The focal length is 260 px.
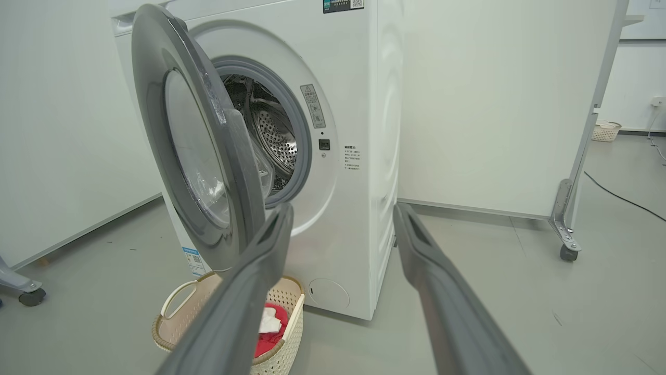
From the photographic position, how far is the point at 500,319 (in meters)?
0.587

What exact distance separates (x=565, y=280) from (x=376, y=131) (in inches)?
27.16

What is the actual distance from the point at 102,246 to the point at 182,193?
79.8 cm

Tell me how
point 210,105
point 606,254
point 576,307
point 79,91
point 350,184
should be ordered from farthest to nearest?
point 79,91 > point 606,254 > point 576,307 > point 350,184 > point 210,105

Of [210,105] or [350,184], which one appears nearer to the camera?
[210,105]

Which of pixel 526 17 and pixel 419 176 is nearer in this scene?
pixel 526 17

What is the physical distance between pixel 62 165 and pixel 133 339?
0.782 metres

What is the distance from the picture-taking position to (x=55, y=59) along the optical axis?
2.889ft

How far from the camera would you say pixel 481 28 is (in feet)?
2.568

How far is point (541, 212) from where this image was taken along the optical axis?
3.027 ft

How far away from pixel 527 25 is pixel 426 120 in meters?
0.391

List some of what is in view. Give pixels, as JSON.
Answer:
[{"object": "steel drum", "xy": [270, 140]}, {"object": "door", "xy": [202, 155]}]

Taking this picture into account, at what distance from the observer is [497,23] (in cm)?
76.3

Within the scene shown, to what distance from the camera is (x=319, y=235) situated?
21.30 inches

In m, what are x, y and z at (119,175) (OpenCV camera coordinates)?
(-0.941, -0.148, 1.117)

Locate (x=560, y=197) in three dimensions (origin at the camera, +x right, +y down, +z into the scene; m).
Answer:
(0.807, -0.040, 0.873)

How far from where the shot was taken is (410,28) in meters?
0.840

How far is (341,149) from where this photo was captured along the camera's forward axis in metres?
0.444
